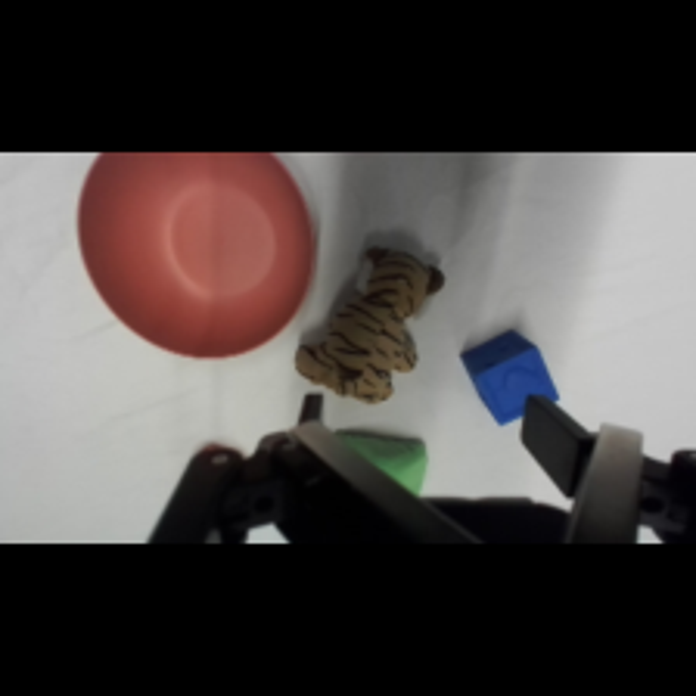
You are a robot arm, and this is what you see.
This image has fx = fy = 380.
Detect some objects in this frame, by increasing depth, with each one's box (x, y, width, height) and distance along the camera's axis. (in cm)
tiger plush toy: [295, 249, 149, 155], 28.8 cm
blue cube: [463, 332, 96, 94], 31.7 cm
red bowl: [81, 152, 233, 205], 33.3 cm
green block: [336, 432, 93, 65], 36.6 cm

